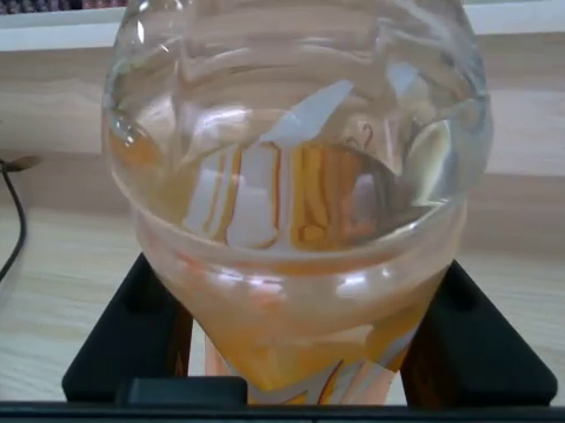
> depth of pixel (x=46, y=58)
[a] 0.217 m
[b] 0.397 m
b
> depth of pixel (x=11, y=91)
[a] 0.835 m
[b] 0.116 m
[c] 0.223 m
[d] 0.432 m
d
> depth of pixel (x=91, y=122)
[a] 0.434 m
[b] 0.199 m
a
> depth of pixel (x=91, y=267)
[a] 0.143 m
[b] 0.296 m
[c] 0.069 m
b
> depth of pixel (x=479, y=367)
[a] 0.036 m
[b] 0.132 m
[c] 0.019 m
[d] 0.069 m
d
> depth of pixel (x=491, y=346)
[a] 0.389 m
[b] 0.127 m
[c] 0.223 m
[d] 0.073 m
d
